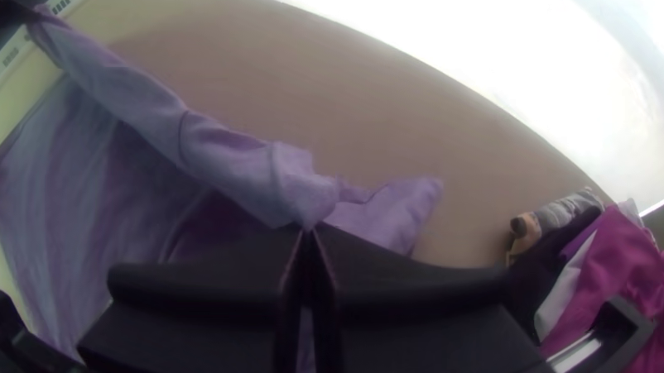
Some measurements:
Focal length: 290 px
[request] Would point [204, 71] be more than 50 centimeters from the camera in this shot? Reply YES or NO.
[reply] NO.
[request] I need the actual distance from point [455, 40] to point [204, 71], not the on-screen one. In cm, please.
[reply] 36.7 centimeters.
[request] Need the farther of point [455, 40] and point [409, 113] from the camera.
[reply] Point [455, 40].
